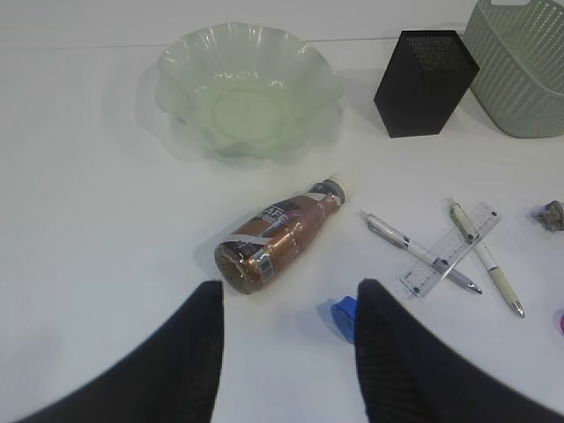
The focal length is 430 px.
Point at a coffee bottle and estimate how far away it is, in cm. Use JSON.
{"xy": [279, 234], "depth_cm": 39.5}
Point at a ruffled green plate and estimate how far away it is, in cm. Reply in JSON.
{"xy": [248, 88], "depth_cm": 57.3}
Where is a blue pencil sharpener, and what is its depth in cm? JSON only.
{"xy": [344, 315], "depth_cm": 39.2}
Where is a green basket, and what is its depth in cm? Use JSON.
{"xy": [520, 66], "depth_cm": 53.6}
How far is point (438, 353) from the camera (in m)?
0.08
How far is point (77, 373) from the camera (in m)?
0.36
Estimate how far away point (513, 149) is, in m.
0.58
